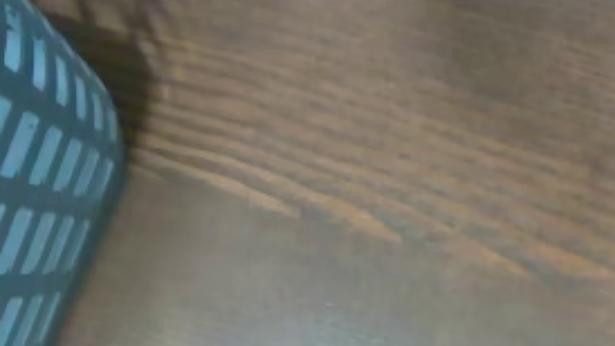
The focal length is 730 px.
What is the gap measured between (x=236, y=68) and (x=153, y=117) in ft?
0.18

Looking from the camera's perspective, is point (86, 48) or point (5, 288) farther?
point (86, 48)

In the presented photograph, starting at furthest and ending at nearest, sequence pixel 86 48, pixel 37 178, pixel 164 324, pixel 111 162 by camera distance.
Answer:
pixel 86 48 → pixel 164 324 → pixel 111 162 → pixel 37 178

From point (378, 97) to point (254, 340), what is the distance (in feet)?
0.50

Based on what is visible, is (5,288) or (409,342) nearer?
(5,288)

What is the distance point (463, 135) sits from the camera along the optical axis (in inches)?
16.22

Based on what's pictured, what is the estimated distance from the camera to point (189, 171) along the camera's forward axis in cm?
43.1

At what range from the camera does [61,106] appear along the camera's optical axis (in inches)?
12.26

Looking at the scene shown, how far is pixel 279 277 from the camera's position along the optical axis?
413 mm

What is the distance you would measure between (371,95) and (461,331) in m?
0.14

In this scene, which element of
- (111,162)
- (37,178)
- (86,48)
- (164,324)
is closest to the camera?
(37,178)

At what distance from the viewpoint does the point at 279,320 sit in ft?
1.34

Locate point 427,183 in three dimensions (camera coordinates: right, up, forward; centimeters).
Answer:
(6.9, -0.6, 41.0)

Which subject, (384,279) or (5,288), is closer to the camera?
(5,288)

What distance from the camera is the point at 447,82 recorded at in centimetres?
41.9

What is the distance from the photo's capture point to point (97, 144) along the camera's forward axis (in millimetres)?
360

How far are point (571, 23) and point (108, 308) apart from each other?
1.010ft

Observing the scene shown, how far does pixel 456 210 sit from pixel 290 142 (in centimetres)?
10.2

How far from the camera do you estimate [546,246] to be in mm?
394

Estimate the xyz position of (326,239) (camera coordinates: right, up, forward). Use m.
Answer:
(0.012, -0.037, 0.413)

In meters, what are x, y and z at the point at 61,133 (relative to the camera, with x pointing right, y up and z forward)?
(-0.095, 0.015, 0.318)

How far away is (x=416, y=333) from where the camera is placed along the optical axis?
397mm

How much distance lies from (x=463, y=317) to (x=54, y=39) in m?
0.24
